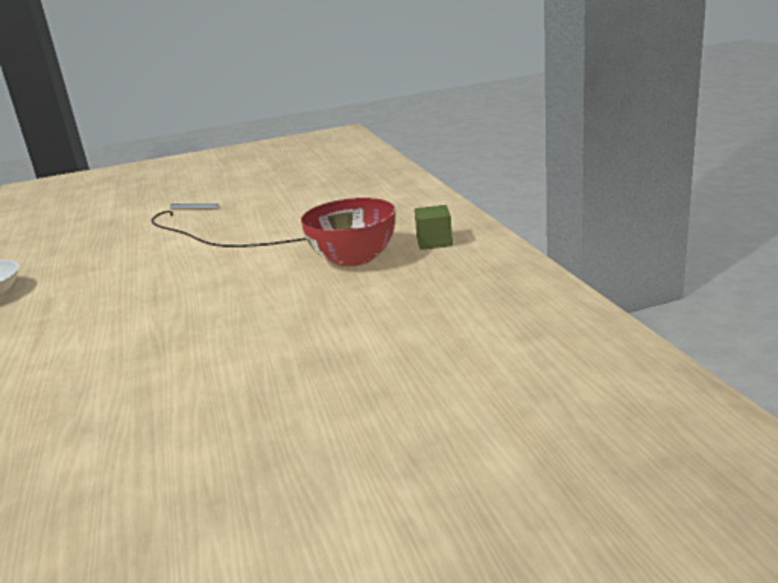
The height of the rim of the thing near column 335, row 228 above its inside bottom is 0.05m.
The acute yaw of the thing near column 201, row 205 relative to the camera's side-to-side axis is 16 deg.
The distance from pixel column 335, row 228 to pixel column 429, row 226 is 0.12m.
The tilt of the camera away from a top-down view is 65 deg.
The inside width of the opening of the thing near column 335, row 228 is 0.11m.
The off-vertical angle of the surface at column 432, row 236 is 0 deg.
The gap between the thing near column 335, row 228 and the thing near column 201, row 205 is 0.26m.
